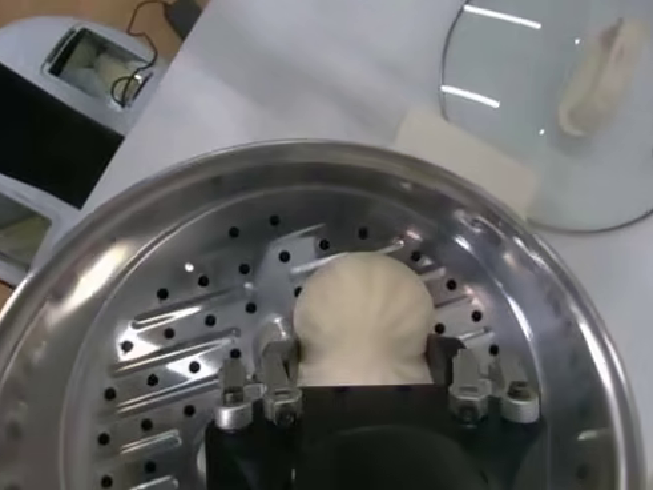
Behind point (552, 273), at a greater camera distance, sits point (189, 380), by 5.4 cm.
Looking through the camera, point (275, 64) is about 42.0 cm away.
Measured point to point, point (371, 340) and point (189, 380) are 10.6 cm apart.
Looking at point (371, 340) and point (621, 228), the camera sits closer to point (371, 340).
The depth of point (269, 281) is 26.3 cm.
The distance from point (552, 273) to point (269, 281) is 15.3 cm.
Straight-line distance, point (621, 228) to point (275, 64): 35.8 cm.
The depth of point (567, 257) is 39.1 cm.
